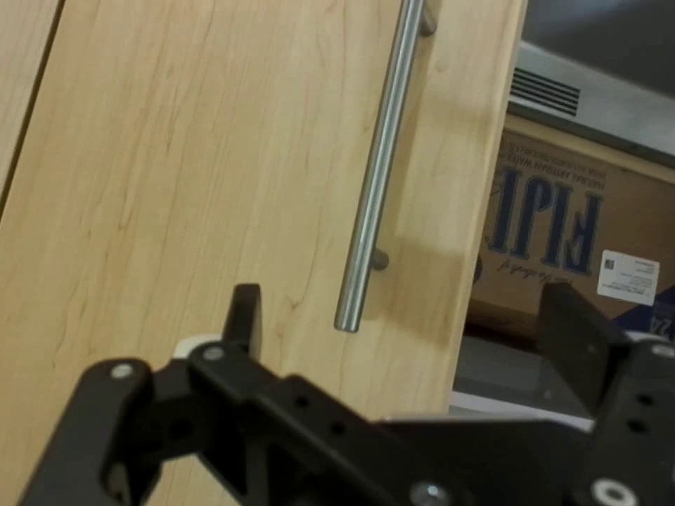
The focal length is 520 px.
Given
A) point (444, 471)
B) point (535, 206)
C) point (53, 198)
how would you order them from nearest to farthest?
1. point (444, 471)
2. point (53, 198)
3. point (535, 206)

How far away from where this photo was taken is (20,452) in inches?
13.61

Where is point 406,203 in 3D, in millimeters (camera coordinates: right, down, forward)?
(35, -26, 271)

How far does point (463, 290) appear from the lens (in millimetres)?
256

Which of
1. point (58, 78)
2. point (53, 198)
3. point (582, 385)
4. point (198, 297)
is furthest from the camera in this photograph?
point (58, 78)

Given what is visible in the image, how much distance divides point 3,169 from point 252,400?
1.400 feet

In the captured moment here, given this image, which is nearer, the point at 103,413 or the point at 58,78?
the point at 103,413

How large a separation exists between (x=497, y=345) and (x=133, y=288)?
569 mm

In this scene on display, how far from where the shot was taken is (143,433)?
0.340 feet

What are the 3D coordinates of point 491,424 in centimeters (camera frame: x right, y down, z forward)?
(2.8, 3.2, 9.8)

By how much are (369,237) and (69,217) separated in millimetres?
256

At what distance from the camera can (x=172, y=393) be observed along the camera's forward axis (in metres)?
0.108

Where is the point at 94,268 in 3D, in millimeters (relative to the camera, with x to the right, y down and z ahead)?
(-170, 11, 351)

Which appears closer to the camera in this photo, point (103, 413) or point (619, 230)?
point (103, 413)

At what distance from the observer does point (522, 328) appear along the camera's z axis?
0.667m

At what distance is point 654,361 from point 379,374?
0.154 metres

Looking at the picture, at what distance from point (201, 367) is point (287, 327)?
0.573 ft

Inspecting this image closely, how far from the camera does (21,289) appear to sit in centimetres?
37.6

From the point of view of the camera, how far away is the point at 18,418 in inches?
13.85

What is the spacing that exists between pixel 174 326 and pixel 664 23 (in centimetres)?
53.7

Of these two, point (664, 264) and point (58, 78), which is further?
point (664, 264)

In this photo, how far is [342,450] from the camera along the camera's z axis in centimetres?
8.0

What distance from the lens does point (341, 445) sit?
0.081m
